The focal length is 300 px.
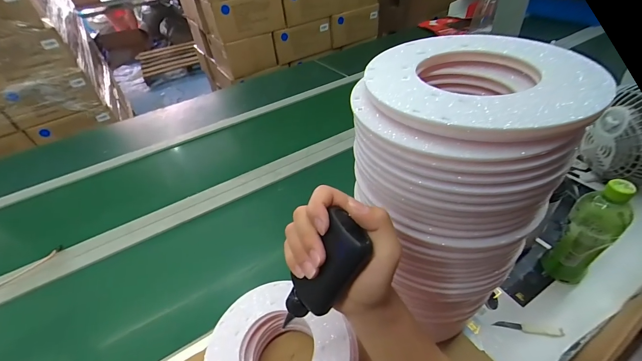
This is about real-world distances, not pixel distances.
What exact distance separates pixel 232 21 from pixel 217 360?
183.7 cm

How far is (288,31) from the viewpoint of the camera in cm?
201.5

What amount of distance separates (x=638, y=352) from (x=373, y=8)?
2.305 meters

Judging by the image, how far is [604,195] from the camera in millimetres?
443

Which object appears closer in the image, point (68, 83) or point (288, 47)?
point (68, 83)

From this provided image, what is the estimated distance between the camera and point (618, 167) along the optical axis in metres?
0.623

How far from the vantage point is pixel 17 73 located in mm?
1573

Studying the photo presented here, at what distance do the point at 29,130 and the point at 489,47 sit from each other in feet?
7.565

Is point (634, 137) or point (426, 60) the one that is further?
point (634, 137)

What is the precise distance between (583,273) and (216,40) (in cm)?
210.8

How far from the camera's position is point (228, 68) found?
78.70 inches

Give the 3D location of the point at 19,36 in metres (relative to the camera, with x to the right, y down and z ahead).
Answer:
(-1.517, -0.723, 1.522)

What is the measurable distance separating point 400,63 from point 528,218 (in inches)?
7.46

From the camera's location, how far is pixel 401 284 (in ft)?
1.174

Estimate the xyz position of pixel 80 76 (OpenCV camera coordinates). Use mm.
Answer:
(-1373, -596, 1731)

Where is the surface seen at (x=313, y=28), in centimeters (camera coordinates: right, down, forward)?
(-5.1, -104.9, 208.9)

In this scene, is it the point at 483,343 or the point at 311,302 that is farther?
the point at 483,343

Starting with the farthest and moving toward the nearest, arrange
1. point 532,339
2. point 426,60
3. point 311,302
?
point 532,339, point 426,60, point 311,302

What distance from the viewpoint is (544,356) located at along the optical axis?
44.2 cm

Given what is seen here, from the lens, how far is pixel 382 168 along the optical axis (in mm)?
272

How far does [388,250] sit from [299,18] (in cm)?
209.6

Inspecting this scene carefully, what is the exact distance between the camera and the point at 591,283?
0.551 m

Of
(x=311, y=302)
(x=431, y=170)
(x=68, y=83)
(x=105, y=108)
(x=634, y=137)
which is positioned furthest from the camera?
(x=105, y=108)
